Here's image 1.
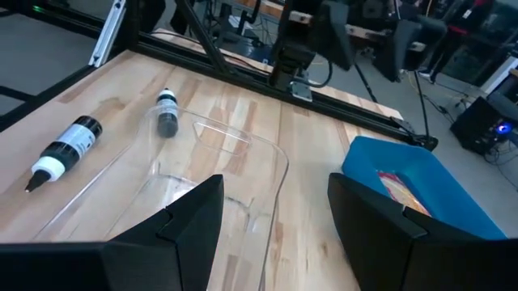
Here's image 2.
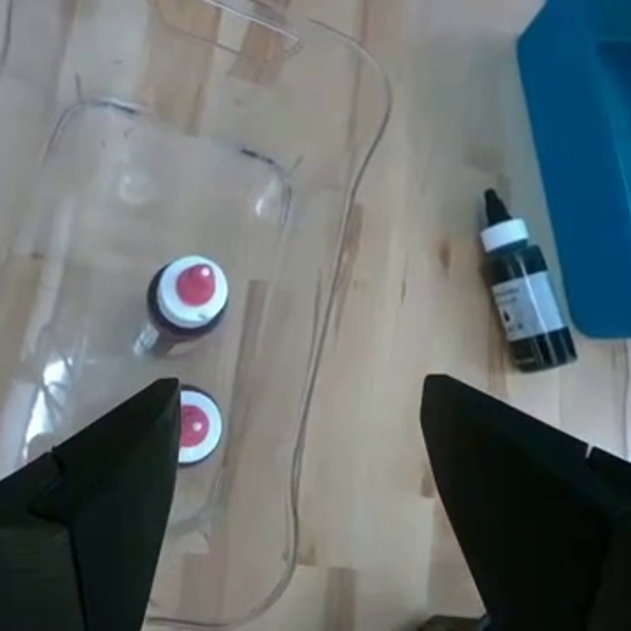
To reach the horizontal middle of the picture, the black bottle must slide left.
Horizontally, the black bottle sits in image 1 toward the left.
